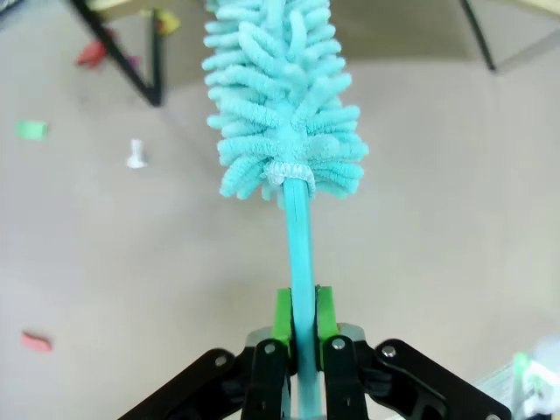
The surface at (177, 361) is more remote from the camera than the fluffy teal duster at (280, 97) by 163 mm.
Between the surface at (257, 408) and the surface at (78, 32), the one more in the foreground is the surface at (257, 408).
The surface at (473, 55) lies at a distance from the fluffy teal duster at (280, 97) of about 353 mm.
